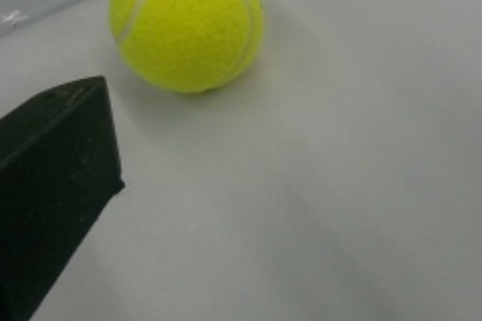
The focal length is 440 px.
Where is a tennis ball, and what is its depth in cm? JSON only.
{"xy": [184, 3], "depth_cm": 16.7}
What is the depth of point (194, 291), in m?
0.160
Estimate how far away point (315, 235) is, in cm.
17.5
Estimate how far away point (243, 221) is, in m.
0.177
